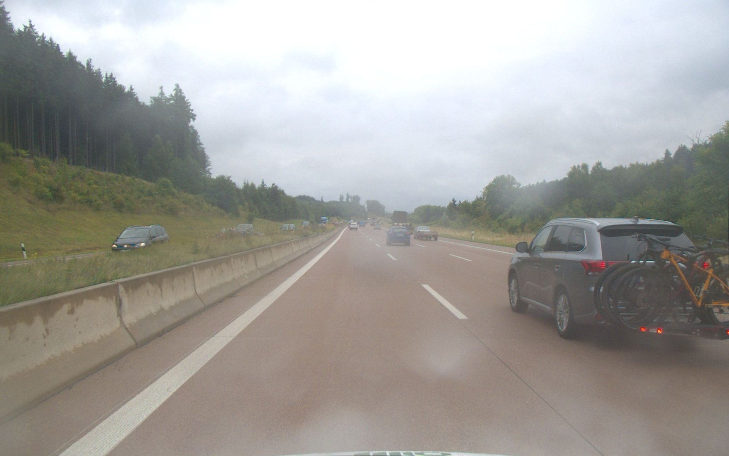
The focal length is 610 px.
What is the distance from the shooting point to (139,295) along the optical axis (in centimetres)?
821

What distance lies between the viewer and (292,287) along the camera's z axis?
15422mm

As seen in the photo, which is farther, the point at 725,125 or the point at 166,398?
the point at 725,125

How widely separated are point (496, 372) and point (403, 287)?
8932 mm

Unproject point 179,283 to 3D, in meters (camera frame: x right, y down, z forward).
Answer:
(-3.13, 0.92, 10.05)

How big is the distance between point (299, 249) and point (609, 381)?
25575 millimetres

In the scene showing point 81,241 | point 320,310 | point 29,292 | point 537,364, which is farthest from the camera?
point 81,241

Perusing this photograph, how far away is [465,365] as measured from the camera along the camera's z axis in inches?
271

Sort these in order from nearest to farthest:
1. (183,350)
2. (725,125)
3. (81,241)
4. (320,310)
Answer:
(183,350) → (320,310) → (725,125) → (81,241)

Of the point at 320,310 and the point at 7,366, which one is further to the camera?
the point at 320,310

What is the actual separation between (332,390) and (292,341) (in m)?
2.55

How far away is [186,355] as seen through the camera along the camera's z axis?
736cm

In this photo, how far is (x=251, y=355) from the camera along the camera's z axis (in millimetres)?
7316

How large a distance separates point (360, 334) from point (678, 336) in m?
4.33

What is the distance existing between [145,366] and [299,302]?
5.85 metres

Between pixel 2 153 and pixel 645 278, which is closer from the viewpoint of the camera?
pixel 645 278

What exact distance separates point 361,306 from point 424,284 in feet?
16.3

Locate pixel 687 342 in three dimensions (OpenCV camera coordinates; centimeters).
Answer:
(288, 102, 557)

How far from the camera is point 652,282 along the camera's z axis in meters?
6.34

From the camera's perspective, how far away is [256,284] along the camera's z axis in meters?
16.1

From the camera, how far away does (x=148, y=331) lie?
807 centimetres

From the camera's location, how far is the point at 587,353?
25.0ft

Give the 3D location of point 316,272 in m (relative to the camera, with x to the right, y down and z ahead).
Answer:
(-1.77, 1.52, 20.16)
